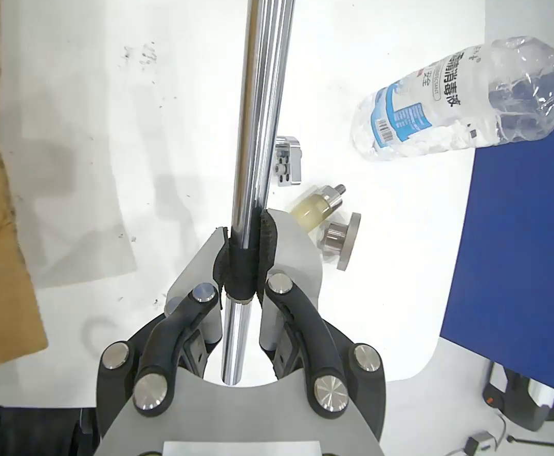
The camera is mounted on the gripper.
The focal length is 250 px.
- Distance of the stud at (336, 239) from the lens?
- It's about 23.8 cm away.
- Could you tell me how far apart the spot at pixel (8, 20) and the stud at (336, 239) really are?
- My estimate is 30.3 cm.
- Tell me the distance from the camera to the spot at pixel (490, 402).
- The depth is 170.2 cm.
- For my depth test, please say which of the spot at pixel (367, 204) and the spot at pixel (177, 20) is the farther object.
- The spot at pixel (367, 204), by depth.
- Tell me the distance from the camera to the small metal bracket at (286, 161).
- 22.2 cm.
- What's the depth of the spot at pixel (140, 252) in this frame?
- It's 18.8 cm away.
